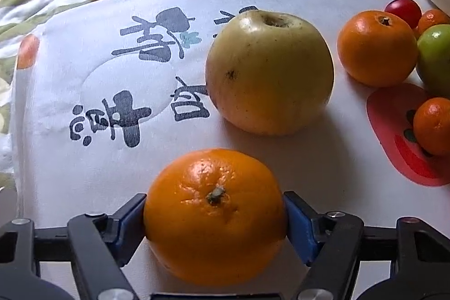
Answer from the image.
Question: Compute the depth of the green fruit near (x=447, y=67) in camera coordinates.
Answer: 19.1 cm

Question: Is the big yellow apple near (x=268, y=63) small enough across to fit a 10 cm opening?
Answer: yes

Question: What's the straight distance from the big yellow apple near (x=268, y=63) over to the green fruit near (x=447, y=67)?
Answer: 13.5 cm

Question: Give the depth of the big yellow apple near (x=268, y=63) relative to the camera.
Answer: 16.6 cm

